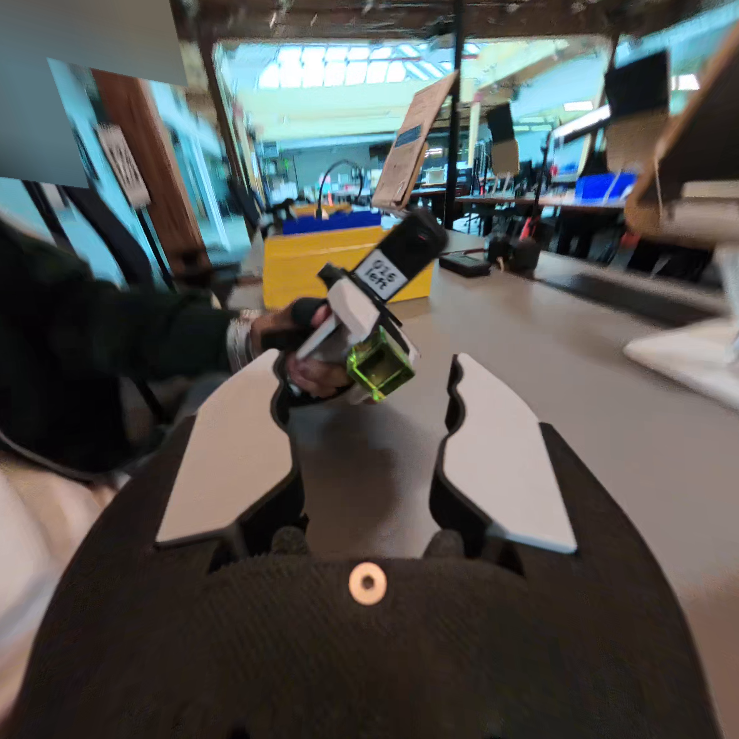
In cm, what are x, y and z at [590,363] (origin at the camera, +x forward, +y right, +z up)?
(33.7, 24.0, 0.6)

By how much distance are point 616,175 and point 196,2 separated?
18.464 feet

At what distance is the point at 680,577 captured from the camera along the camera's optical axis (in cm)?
16.1

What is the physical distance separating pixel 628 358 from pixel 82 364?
0.574m

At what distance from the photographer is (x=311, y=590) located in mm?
49

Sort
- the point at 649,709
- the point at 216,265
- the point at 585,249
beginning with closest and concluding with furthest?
the point at 649,709 < the point at 216,265 < the point at 585,249

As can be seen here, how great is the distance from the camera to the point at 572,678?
41 mm

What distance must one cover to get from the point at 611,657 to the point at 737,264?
41.5cm

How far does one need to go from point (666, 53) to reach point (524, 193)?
43.50 inches

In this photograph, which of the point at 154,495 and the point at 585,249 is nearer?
the point at 154,495

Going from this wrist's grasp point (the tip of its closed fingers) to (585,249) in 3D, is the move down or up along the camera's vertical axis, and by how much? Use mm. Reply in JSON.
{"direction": "up", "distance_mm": 845}

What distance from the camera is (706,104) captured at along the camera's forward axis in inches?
10.57

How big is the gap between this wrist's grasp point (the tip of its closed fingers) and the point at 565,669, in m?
0.117

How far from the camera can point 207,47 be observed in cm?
435.8

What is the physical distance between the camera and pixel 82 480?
27.3 cm

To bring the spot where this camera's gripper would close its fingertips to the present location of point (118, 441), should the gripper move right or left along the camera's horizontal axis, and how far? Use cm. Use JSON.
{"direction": "left", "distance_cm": 26.6}

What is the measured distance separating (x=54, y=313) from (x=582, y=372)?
20.91 inches

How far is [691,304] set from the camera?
447 mm

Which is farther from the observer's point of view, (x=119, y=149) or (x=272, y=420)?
(x=119, y=149)

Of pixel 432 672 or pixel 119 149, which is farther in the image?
pixel 119 149

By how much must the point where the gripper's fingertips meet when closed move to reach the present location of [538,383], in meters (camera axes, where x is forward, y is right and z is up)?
(0.168, 0.171, -0.021)

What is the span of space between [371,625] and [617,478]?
242 millimetres

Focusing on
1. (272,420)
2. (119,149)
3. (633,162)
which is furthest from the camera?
(633,162)

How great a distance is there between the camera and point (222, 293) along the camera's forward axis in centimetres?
102.1

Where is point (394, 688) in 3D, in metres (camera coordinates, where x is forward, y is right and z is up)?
(0.040, 0.003, -0.041)

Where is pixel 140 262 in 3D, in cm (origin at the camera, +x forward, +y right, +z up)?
(106.5, -78.7, 36.8)

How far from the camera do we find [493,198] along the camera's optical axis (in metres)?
2.434
